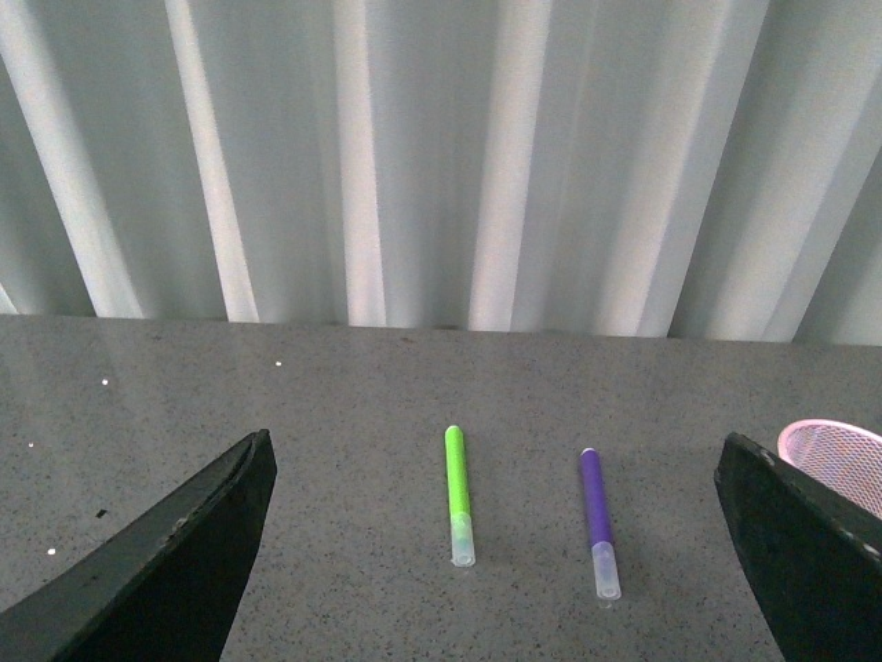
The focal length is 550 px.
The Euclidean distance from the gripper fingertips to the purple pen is 36.8 cm.
